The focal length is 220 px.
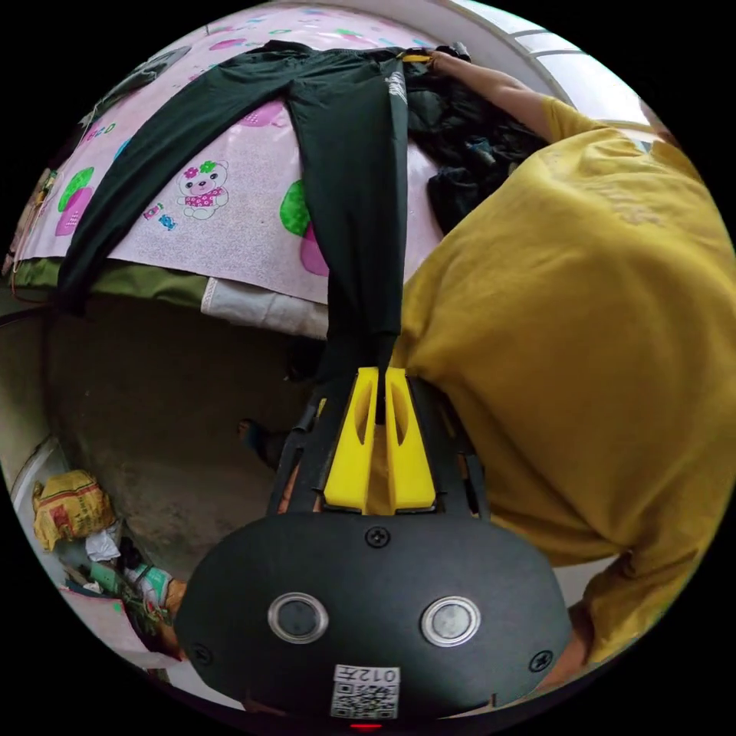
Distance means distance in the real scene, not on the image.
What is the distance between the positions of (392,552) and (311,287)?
45.7 centimetres

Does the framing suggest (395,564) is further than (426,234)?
No

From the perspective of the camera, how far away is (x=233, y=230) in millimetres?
319

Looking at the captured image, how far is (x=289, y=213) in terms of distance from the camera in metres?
0.356

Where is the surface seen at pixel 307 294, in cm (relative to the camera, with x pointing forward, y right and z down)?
(41.7, -13.0, -16.5)

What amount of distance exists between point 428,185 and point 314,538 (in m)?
0.786

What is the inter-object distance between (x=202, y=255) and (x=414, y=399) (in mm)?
474

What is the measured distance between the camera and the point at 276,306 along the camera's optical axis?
397 mm

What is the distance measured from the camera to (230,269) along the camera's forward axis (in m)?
0.337

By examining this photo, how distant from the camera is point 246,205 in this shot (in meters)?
0.315

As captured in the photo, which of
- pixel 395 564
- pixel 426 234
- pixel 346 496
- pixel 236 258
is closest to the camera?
pixel 395 564

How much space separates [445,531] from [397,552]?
14mm

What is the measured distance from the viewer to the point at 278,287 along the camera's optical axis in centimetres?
38.7

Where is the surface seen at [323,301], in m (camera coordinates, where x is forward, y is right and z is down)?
(0.420, -0.097, -0.148)

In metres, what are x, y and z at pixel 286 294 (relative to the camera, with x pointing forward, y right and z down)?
(0.399, -0.170, -0.160)

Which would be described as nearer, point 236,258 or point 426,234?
point 236,258

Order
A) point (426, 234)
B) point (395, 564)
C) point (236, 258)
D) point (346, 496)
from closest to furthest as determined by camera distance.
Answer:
1. point (395, 564)
2. point (346, 496)
3. point (236, 258)
4. point (426, 234)

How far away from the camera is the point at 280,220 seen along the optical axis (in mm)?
352

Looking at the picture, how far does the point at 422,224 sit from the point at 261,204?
426 mm

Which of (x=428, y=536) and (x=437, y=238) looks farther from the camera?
(x=437, y=238)

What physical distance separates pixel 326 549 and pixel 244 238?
487 millimetres

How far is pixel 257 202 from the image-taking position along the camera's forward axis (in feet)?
1.055

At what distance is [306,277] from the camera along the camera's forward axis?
0.410 m
